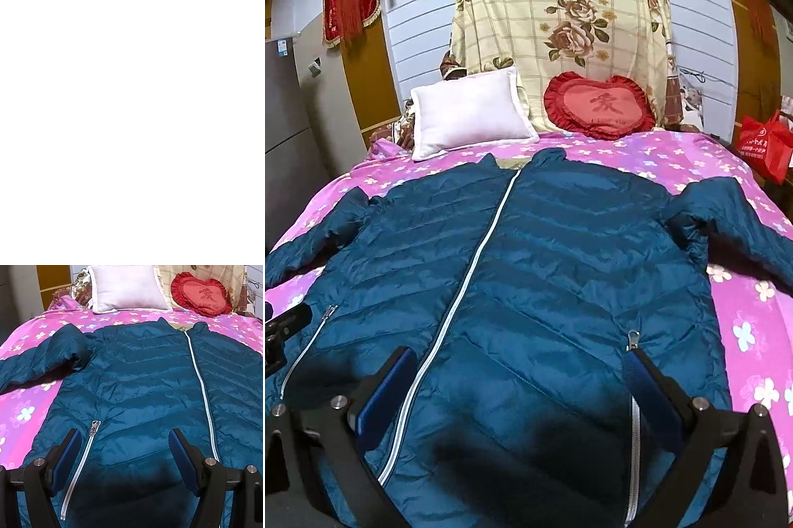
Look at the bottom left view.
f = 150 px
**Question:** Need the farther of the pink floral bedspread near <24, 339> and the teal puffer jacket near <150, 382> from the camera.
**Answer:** the pink floral bedspread

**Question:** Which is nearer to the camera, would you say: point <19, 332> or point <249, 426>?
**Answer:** point <249, 426>

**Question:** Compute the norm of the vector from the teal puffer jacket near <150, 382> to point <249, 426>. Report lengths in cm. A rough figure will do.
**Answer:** ~21 centimeters

